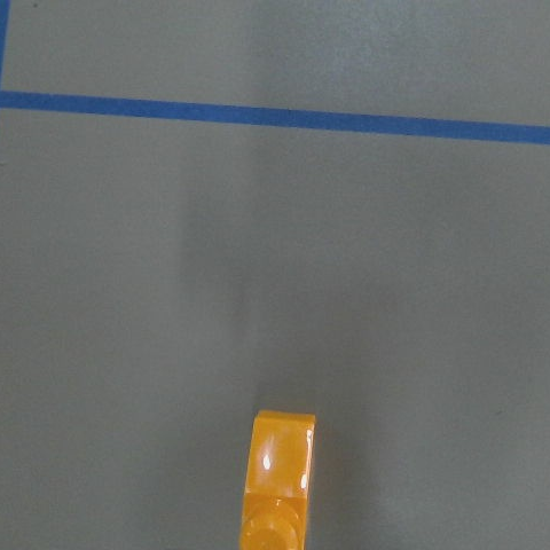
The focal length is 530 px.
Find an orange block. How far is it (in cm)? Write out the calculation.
Location: (279, 466)
Endpoints: (246, 479), (309, 484)
Span in pixels = √((309 - 246)² + (484 - 479)²) = 63 px
Actual span ≈ 3.1 cm
Depth = focal length × actual span / span in pixels = 530 × 3.1 / 63 = 26.1 cm
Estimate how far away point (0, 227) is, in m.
0.31
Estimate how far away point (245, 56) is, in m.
0.30
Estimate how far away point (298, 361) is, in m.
0.29
